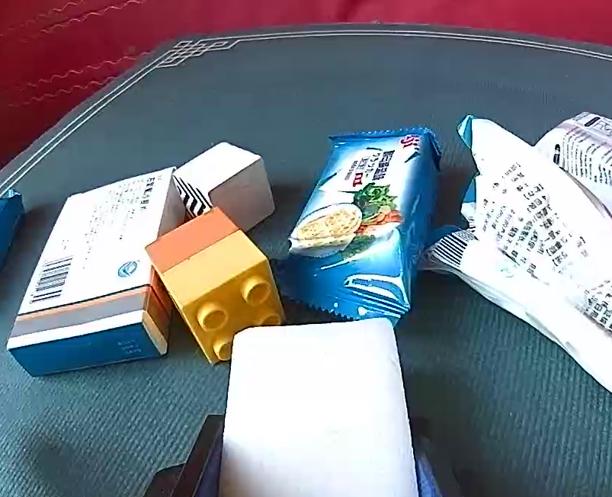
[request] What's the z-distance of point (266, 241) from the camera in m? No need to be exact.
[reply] 0.21 m
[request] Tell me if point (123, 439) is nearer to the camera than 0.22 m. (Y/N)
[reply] Y
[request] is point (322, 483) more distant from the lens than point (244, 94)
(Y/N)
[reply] N
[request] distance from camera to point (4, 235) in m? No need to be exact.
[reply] 0.24 m
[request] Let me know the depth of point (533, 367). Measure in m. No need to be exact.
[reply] 0.14 m
